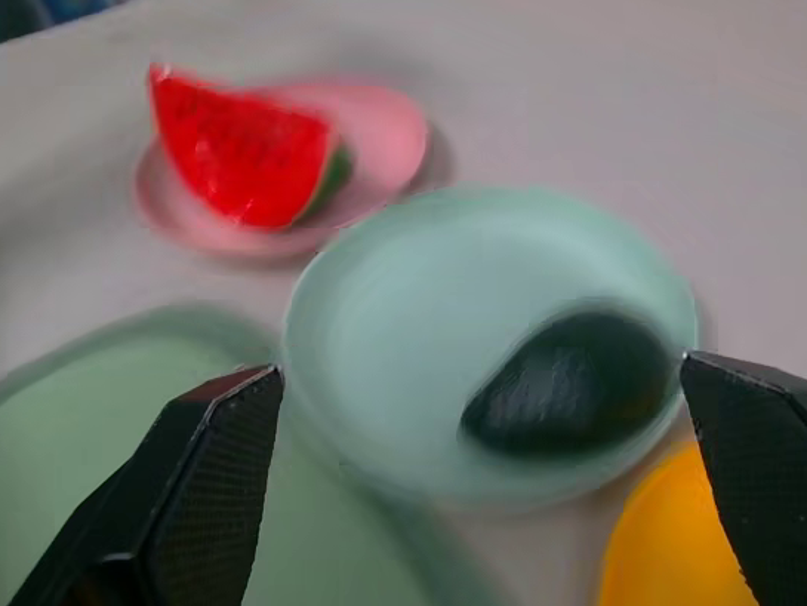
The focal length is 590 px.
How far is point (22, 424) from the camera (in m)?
0.283
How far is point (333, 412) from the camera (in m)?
0.267
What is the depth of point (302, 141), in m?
0.331
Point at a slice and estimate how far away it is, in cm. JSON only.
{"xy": [261, 160], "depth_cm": 33.6}
